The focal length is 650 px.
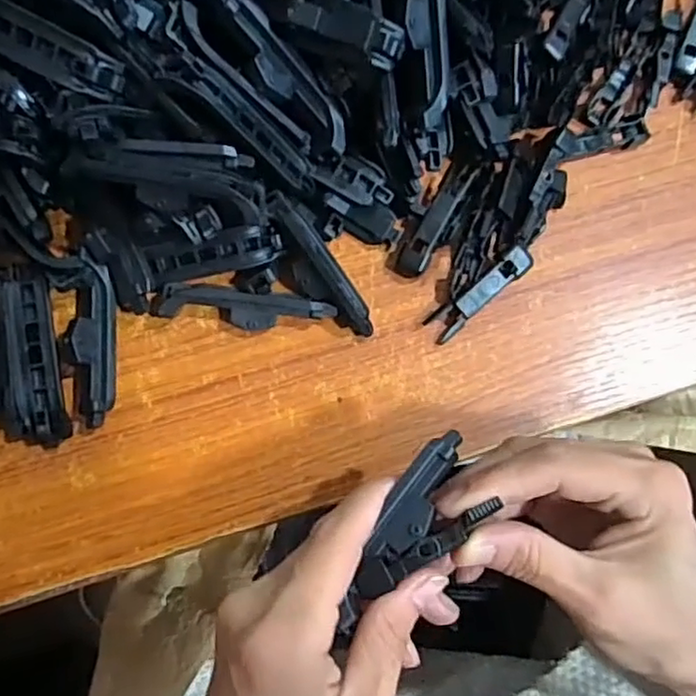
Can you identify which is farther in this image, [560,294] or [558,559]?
[560,294]

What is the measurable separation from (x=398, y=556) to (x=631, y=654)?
89 mm

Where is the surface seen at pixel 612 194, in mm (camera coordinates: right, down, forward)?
(126, -73, 310)

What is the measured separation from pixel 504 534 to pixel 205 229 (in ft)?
0.53

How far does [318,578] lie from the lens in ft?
0.64

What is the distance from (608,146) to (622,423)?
0.454 feet

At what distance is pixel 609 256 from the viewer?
0.998ft

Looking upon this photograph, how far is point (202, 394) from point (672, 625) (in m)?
0.20

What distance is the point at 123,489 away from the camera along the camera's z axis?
274mm

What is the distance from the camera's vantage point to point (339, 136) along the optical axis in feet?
0.88

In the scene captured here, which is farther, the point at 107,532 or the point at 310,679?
the point at 107,532

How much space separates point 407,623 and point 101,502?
13.9 centimetres

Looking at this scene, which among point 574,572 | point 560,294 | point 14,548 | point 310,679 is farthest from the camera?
point 560,294

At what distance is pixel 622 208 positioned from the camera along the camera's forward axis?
309 mm

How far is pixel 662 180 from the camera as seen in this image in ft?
1.03

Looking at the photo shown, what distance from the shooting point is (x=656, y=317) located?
0.991 ft

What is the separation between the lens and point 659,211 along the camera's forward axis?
30.9 centimetres

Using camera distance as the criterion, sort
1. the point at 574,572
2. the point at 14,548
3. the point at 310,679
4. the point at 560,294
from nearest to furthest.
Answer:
1. the point at 310,679
2. the point at 574,572
3. the point at 14,548
4. the point at 560,294

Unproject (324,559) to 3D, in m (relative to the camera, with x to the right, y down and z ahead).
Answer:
(-0.007, 0.065, 0.201)

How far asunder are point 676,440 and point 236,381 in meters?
0.21

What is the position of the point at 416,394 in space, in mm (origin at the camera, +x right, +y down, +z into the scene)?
(30, 20, 288)

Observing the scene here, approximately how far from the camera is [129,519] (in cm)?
27.1

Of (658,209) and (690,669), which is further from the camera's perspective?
(658,209)
